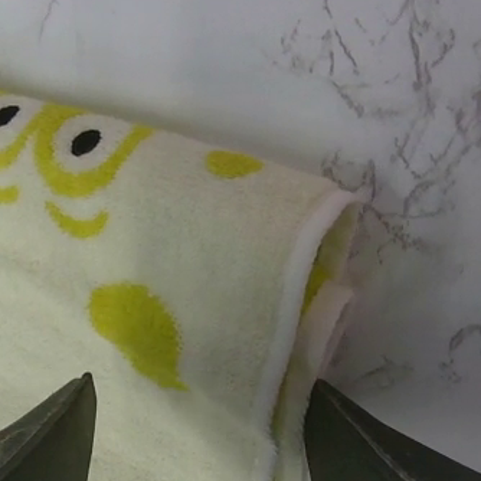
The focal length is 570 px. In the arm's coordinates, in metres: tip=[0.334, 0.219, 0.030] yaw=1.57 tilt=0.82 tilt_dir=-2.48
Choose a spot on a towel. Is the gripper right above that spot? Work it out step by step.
Towel: at (36, 244)
Spot straight below the gripper: (197, 392)
Error right in the picture ≈ -0.053 m
Error up in the picture ≈ 0.036 m
Picture right, in the arm's axes = (cos(yaw), sin(yaw)) = (cos(1.57), sin(1.57)) = (0.001, 1.000)
Picture up, in the arm's axes = (-sin(yaw), cos(yaw)) = (-1.000, 0.001)
Move = error right · picture right + error up · picture up = -0.053 · (0.001, 1.000) + 0.036 · (-1.000, 0.001) = (-0.036, -0.053) m
New position = tip + move = (0.334, 0.219) + (-0.036, -0.053) = (0.298, 0.166) m
Length of the move = √((-0.036)² + (-0.053)²) = 0.064 m
Lined up (within 0.02 m)? 0.064 ≥ 0.02, so no
